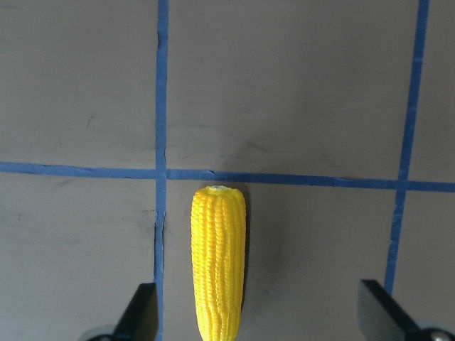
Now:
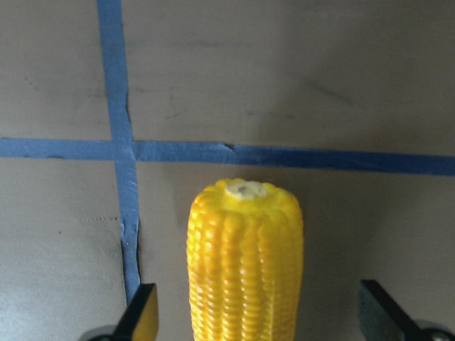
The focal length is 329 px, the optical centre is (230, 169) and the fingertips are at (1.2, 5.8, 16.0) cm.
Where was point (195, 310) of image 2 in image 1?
[194, 247]
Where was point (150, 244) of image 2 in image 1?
[170, 225]
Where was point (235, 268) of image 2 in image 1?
[212, 217]
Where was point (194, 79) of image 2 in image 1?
[196, 141]
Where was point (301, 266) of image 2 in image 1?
[244, 224]
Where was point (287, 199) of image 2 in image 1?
[237, 192]
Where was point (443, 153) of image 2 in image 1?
[312, 174]
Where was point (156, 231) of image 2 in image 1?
[174, 217]
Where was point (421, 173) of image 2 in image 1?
[303, 184]
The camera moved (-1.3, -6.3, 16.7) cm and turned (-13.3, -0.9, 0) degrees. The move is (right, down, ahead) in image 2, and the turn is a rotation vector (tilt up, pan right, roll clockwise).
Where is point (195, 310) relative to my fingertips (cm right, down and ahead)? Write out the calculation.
Match in image 1: (194, 247)
Lens distortion: small
Without the rotation = (194, 247) rotated by (13.3, 0.9, 0) degrees = (200, 169)
Disparity in y = 169 - 310 = -141 px
Pixels from centre = 169 - 169 = 0 px
Depth = (focal length * move down - pixels from centre * move ahead) / disparity = (329 * (-6.3) - 0 * 16.7) / (-141) = (-2072.7 - 0) / (-141) = -2072.7 / (-141) = 14.7 cm
Right of the camera = (x - centre x) * depth / focal length = (195 - 230) * 14.7 / 329 = -1.6 cm
Down from the camera = (y - centre y) * depth / focal length = (310 - 169) * 14.7 / 329 = 6.3 cm
Offset = (right, down, depth) - fingertips = (-1.6, 6.3, 14.7) - (1.2, 5.8, 16.0) = (-2.8, 0.5, -1.3) cm
Between the fingers? maybe
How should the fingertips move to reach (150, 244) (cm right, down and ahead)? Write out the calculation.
Match in image 1: (170, 225)
Lens distortion: small
Without the rotation = (170, 225) rotated by (13.3, 0.9, 0) degrees = (176, 148)
Disparity in y = 148 - 244 = -96 px
Pixels from centre = 148 - 169 = -21 px
Depth = (focal length * move down - pixels from centre * move ahead) / disparity = (329 * (-6.3) - (-21) * 16.7) / (-96) = (-2072.7 - (-350.7)) / (-96) = -1722 / (-96) = 17.9 cm
Right of the camera = (x - centre x) * depth / focal length = (150 - 230) * 17.9 / 329 = -4.4 cm
Down from the camera = (y - centre y) * depth / focal length = (244 - 169) * 17.9 / 329 = 4.1 cm
Offset = (right, down, depth) - fingertips = (-4.4, 4.1, 17.9) - (1.2, 5.8, 16.0) = (-5.6, -1.7, 1.9) cm
Between the fingers? no
